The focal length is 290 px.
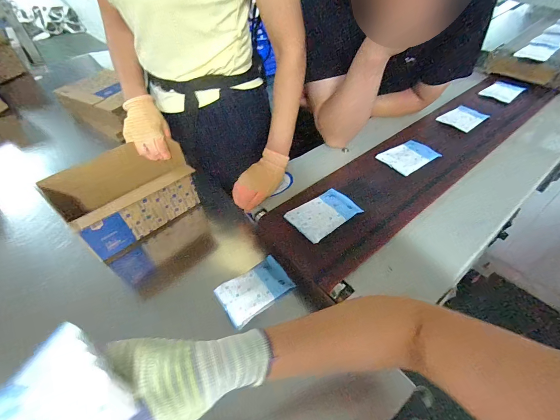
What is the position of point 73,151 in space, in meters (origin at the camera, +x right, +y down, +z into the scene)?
(-0.684, -0.195, 0.962)

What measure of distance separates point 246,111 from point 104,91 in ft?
2.27

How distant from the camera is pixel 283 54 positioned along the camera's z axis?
548 mm

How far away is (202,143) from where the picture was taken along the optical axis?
0.66 m

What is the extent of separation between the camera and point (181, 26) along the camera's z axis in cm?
51.2

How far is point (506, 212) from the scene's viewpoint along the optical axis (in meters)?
0.55

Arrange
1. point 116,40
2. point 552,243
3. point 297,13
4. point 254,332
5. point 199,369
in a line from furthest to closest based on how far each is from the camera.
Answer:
1. point 552,243
2. point 116,40
3. point 297,13
4. point 254,332
5. point 199,369

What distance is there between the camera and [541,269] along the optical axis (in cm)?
129.0

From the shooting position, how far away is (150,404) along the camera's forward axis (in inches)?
8.15

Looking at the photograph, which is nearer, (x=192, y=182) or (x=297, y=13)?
(x=297, y=13)

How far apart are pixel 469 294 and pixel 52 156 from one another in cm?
171.7

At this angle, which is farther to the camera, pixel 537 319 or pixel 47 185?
pixel 537 319

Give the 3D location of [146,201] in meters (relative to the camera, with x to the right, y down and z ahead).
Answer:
(-0.276, -0.018, 0.600)

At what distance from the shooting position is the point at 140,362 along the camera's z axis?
22.0 cm

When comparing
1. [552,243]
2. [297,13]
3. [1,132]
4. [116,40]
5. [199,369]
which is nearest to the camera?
[199,369]

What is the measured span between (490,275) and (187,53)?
142.3cm

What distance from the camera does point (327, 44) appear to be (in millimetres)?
671

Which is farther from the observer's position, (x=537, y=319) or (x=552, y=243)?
(x=552, y=243)

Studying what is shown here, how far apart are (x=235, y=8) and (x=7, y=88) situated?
142.9 centimetres

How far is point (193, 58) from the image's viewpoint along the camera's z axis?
22.12 inches

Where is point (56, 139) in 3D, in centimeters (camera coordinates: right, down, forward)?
(-76.2, -24.2, 99.3)

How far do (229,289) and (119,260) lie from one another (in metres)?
0.26

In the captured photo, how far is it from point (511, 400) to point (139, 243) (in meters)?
0.65
